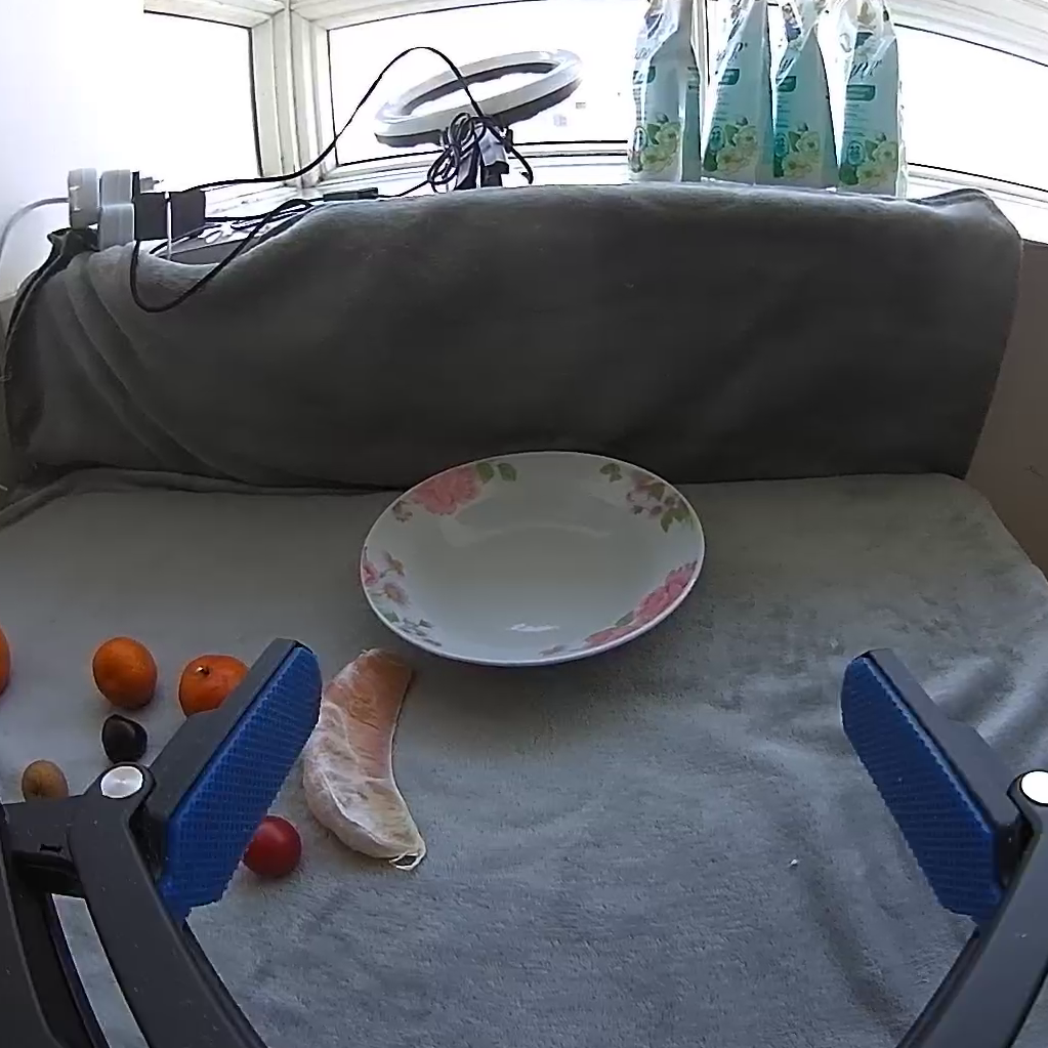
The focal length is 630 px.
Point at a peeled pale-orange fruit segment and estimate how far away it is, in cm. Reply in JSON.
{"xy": [359, 767], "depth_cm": 22.0}
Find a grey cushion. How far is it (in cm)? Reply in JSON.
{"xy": [512, 327], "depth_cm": 37.0}
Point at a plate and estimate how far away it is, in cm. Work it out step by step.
Location: (410, 603)
Edges: (360, 559), (702, 559)
Apparent span = 702 − 360 = 342 px
True span ≈ 17.5 cm
Distance from the camera = focal length × true span ÷ apparent span = 630 × 17.5 ÷ 342 = 32.2 cm
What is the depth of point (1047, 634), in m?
0.261
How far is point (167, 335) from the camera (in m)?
0.359
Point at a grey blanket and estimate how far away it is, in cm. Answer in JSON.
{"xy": [676, 900], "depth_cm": 17.8}
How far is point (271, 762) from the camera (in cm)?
8.5
